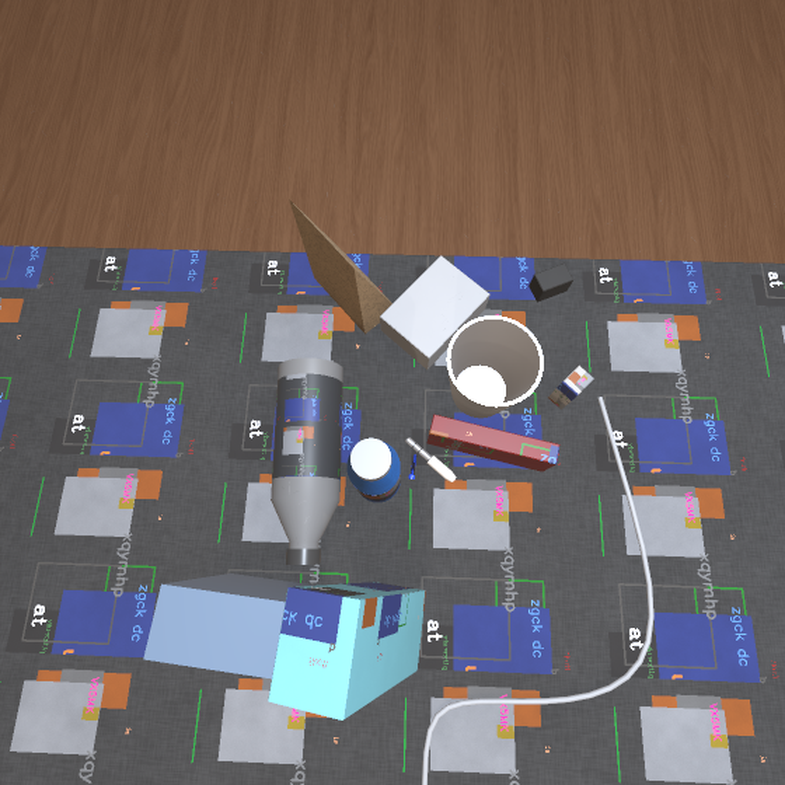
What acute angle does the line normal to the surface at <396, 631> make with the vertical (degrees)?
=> 73 deg
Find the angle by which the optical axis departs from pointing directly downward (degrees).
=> 16 deg
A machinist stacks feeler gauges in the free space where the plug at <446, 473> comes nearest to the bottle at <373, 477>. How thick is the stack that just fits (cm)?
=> 2.3 centimetres
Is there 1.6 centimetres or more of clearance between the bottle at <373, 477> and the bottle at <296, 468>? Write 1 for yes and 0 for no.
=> 0
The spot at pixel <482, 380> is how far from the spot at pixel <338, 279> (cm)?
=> 17.4 centimetres
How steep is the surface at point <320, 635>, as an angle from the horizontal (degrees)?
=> 17 deg
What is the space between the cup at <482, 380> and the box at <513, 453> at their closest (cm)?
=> 1.2 centimetres
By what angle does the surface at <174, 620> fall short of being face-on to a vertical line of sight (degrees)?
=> 0 deg
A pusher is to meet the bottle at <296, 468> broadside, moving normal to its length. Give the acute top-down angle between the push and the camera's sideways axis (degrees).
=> 3 deg
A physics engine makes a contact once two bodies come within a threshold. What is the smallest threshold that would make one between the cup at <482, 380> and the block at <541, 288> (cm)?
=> 8.4 centimetres
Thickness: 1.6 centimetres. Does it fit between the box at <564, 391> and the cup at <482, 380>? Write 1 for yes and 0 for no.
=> 1
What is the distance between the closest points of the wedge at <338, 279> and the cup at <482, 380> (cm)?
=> 8.6 centimetres
